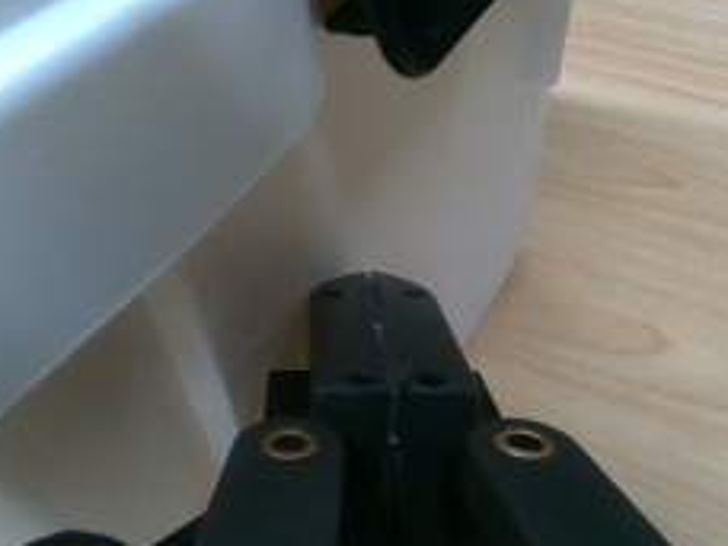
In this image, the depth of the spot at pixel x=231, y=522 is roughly 0.061 m.
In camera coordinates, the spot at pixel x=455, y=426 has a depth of 0.081 m.
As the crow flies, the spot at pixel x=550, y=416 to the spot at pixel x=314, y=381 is 0.105 m.
